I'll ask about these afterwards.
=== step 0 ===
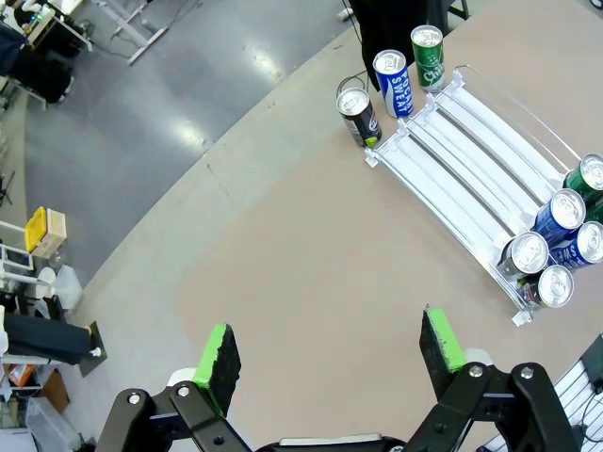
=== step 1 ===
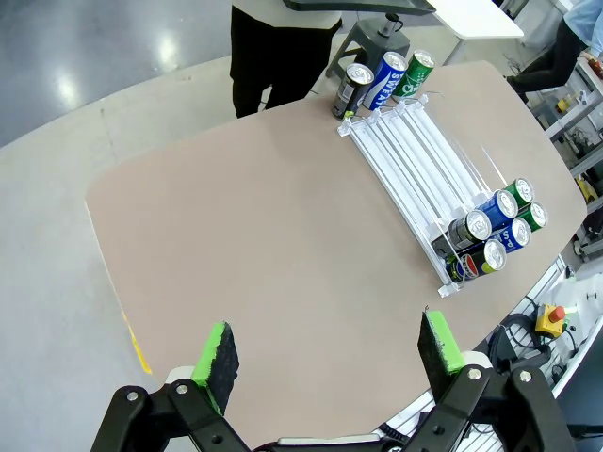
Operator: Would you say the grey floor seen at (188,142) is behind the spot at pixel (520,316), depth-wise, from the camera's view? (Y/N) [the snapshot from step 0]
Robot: Y
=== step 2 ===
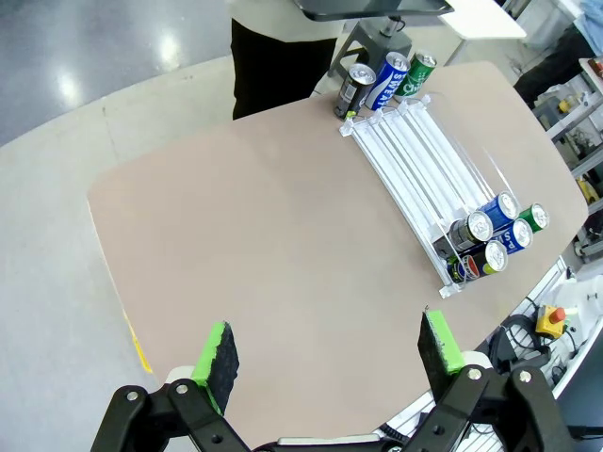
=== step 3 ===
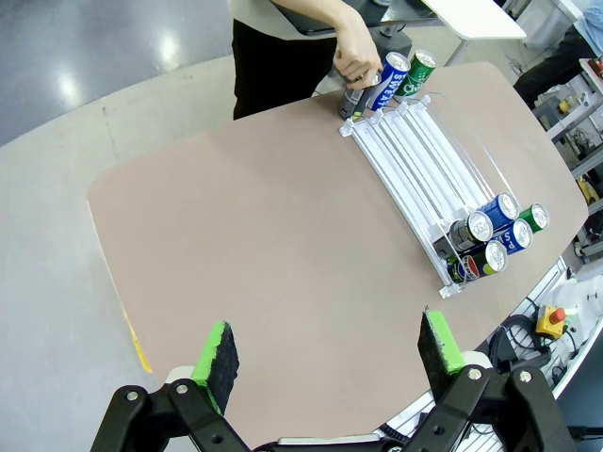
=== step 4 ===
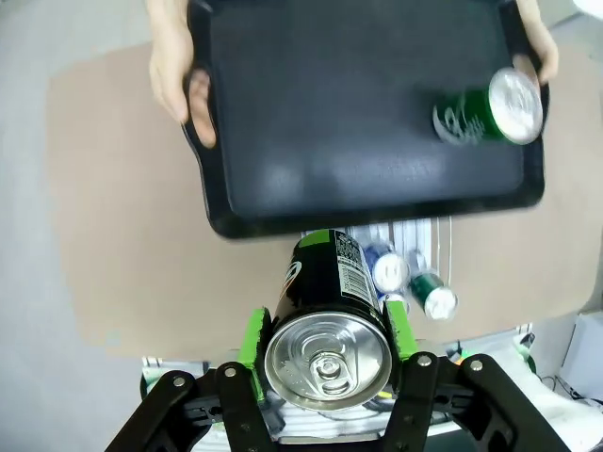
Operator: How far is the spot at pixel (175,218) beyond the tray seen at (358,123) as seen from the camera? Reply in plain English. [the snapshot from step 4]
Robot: Depth difference is 8.5 inches.
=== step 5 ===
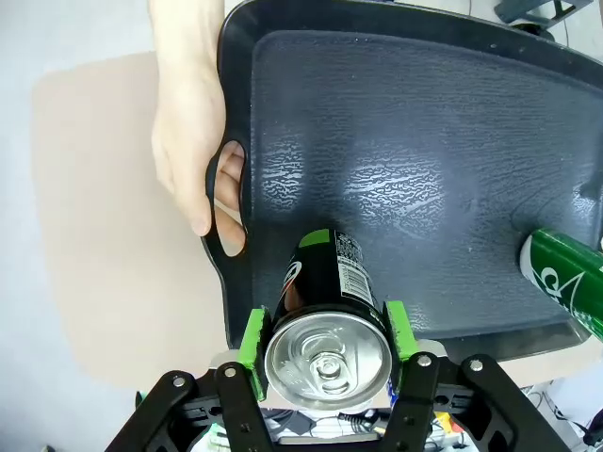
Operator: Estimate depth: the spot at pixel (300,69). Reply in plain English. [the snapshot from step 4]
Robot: I'd say 13.3 inches.
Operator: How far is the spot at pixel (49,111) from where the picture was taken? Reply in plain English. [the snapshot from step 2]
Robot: 55.8 inches or so.
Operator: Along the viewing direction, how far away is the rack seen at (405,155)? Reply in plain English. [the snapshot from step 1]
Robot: It's about 26.0 inches away.
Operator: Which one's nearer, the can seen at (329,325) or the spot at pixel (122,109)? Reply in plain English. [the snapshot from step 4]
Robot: The can seen at (329,325) is nearer the lens.
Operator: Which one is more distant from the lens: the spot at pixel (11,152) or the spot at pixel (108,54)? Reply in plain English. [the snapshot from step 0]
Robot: the spot at pixel (11,152)
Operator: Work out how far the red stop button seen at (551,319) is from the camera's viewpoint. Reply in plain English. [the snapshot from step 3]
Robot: Depth: 28.0 inches.
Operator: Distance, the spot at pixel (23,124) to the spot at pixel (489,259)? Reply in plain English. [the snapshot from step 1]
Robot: 83.5 inches or so.
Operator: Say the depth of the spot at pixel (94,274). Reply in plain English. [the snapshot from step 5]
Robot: Somewhere near 19.7 inches.
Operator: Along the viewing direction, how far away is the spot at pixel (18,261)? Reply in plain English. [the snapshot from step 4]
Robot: The spot at pixel (18,261) sits about 58.6 inches away.
